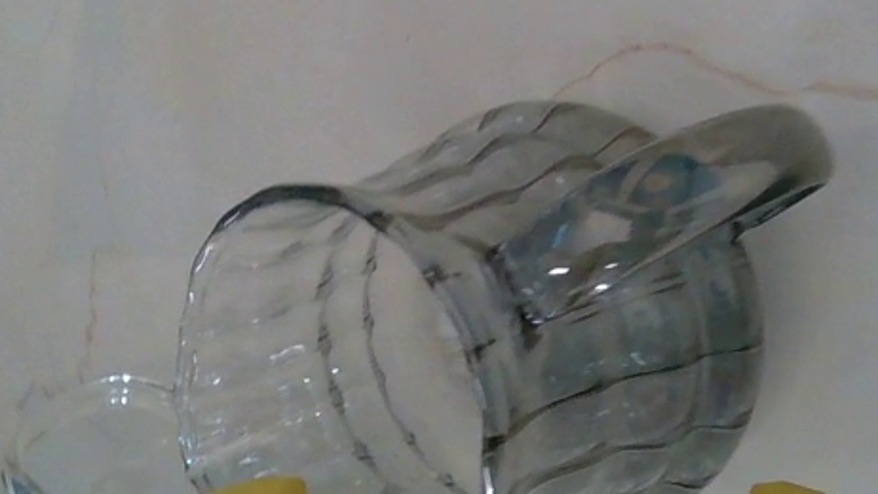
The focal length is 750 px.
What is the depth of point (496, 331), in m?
0.112
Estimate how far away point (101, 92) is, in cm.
31.9
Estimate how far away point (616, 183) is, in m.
0.113
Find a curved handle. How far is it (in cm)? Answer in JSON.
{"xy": [734, 170], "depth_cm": 10.9}
